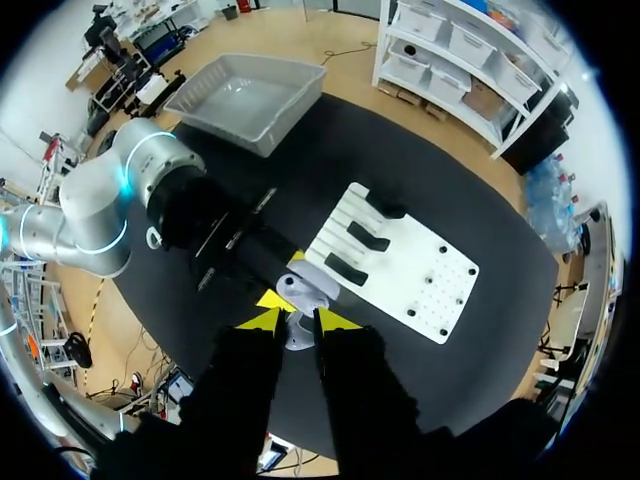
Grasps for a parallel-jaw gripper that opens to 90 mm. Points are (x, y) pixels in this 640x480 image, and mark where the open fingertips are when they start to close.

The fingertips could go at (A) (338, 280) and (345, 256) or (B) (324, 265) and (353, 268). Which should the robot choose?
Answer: A

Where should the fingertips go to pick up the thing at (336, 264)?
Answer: [[336, 281], [351, 258]]

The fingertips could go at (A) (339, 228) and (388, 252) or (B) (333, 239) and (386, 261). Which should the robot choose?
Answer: A

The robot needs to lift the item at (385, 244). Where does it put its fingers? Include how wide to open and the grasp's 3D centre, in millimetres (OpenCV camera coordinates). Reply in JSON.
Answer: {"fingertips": [[358, 250], [371, 227]], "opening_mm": 42, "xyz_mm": [90, 9, 320]}

